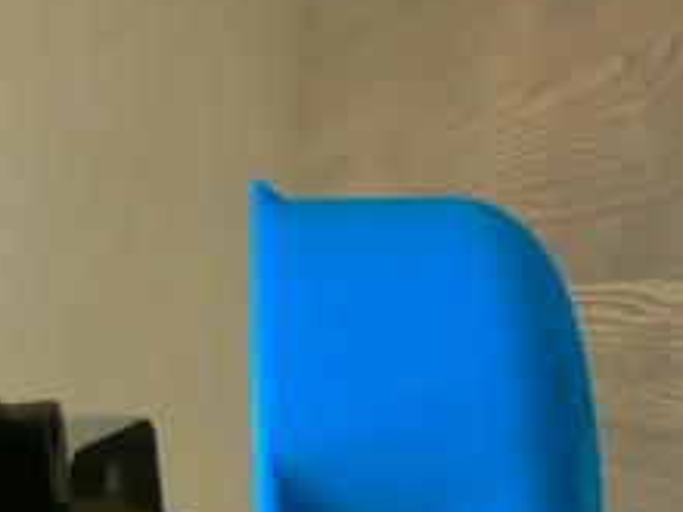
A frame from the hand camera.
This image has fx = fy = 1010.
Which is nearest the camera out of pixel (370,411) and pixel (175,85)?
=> pixel (370,411)
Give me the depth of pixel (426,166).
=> approx. 74.6cm
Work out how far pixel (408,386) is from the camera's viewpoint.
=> approx. 13.3cm
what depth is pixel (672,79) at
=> approx. 51.7cm
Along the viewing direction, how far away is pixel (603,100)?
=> approx. 56.7cm
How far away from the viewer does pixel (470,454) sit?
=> approx. 13.3cm
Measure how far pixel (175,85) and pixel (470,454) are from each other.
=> approx. 81.7cm
